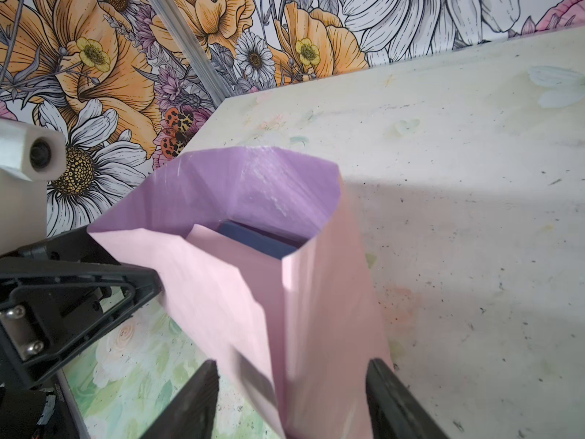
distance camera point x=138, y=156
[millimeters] Approx. 679 millimetres
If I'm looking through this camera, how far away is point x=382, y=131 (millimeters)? Approx. 386 millimetres
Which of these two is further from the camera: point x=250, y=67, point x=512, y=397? Point x=250, y=67
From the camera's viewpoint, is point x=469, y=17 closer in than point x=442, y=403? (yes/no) No
